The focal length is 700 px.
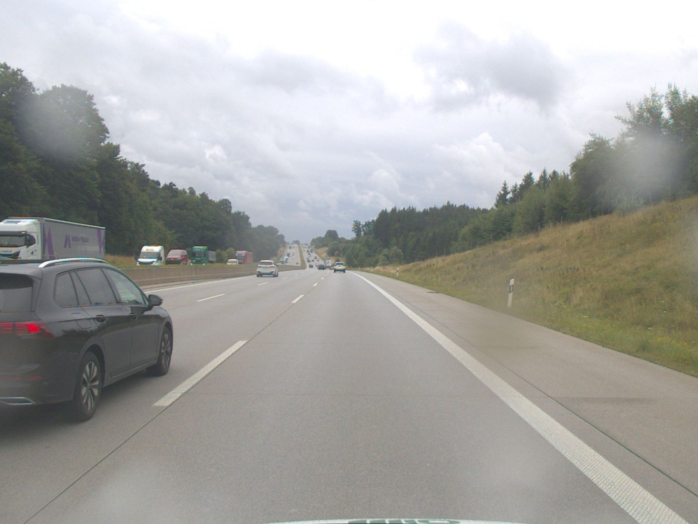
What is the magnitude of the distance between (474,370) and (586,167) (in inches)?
2328

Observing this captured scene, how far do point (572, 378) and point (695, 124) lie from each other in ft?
187

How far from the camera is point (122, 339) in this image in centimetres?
748

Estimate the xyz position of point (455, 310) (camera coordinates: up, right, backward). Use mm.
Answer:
(-1488, 3400, -22433)

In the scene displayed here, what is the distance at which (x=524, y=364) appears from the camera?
10699 mm

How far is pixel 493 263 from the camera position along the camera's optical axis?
5490 cm

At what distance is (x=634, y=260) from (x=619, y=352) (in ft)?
64.6

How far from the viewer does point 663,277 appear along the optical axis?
2440 cm

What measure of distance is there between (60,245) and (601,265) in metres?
40.8

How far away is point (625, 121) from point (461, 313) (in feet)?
162

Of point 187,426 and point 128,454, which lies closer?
point 128,454

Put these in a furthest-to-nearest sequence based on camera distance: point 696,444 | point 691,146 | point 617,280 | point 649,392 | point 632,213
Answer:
point 691,146, point 632,213, point 617,280, point 649,392, point 696,444

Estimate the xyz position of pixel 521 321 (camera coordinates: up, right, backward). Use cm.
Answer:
(-151, 458, -1861)

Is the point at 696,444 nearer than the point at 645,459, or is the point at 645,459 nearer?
the point at 645,459

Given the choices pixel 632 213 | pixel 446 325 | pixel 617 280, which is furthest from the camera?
pixel 632 213

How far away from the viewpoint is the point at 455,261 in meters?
73.6

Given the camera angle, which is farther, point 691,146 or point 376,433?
point 691,146

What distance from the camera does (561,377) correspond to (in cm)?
949

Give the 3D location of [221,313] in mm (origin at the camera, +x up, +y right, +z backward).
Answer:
(-1409, -3662, -20356)

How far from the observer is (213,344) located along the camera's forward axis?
42.4ft

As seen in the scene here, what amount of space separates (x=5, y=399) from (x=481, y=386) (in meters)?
5.56

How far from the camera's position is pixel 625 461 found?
5.49 meters

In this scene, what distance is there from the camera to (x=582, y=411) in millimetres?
7251
